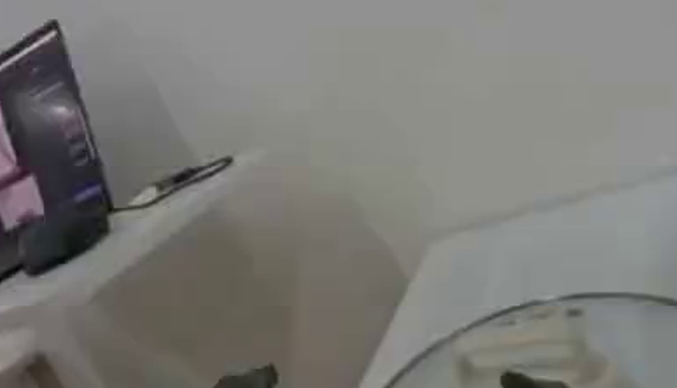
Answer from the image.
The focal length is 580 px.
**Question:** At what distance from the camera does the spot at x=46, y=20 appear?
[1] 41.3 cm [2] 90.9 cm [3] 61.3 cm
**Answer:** 2

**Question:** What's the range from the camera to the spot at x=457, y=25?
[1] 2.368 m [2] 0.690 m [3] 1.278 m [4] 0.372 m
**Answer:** 2

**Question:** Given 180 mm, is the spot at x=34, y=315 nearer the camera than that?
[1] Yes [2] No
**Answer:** 2

